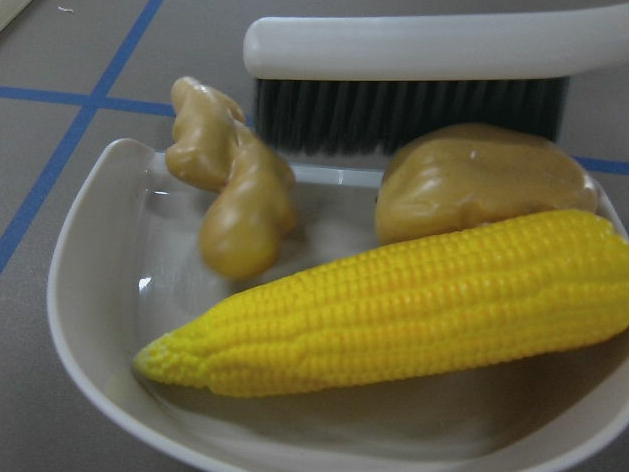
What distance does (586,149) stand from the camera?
274 mm

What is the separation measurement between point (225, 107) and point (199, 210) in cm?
5.4

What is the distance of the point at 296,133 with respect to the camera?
0.23 meters

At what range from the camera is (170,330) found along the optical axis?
203 millimetres

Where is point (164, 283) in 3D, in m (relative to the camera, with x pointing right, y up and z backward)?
(-0.070, -0.022, -0.216)

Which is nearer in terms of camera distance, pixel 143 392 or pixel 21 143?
pixel 143 392

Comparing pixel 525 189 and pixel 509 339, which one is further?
pixel 525 189

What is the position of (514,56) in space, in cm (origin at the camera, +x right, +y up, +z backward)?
(7.4, 6.6, -17.2)

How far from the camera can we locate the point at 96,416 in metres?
0.18

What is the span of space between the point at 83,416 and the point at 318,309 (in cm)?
10.8

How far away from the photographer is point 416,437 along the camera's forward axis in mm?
180

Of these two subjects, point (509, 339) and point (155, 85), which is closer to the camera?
point (509, 339)

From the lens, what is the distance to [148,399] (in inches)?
7.13

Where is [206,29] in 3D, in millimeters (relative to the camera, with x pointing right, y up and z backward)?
(-76, 146, -329)

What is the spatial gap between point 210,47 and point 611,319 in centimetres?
28.4

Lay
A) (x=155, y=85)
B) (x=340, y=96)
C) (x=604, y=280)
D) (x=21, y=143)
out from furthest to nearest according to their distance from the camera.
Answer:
(x=155, y=85)
(x=21, y=143)
(x=340, y=96)
(x=604, y=280)

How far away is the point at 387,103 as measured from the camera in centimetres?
21.2

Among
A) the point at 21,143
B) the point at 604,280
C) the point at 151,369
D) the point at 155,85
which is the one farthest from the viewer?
the point at 155,85

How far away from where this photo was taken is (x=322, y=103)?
0.22m

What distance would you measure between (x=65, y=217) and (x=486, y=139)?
20.5 cm

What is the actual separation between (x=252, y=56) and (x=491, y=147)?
0.10 m

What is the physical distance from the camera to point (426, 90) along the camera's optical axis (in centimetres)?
20.5

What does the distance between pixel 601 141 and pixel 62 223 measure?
0.31m
